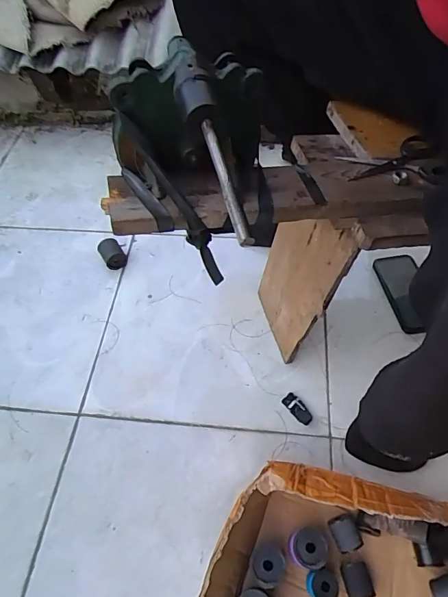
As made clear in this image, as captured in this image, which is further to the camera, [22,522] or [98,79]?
[98,79]

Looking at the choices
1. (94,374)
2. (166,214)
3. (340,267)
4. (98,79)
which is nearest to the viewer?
(166,214)

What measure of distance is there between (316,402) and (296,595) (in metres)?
0.255

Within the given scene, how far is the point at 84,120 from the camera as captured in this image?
112.0 cm

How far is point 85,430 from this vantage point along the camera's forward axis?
0.635 m

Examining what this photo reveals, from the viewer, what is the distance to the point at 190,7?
1.714 feet

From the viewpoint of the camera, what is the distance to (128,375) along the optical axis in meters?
0.684

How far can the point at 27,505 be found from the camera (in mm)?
574

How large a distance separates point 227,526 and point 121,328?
15.77 inches

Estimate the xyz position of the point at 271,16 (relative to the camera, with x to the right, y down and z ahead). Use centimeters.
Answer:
(5.6, -33.4, 47.4)

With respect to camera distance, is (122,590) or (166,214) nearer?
(166,214)

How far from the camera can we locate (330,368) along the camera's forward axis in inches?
26.72

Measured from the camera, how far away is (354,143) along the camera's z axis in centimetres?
49.5

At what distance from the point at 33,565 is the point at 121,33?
41.99 inches

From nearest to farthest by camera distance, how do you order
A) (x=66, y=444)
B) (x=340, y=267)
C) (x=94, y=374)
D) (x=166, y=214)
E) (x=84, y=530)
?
(x=166, y=214)
(x=340, y=267)
(x=84, y=530)
(x=66, y=444)
(x=94, y=374)

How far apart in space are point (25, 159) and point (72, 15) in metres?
0.359

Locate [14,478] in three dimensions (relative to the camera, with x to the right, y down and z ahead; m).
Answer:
(-0.313, 0.270, 0.598)

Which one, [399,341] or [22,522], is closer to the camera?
[22,522]

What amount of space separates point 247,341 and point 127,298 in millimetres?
251

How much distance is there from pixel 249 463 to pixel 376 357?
11.14 inches

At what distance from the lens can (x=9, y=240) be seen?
34.78 inches

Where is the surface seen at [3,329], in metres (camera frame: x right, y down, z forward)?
(-0.412, 0.058, 0.747)

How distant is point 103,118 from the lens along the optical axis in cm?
109.3
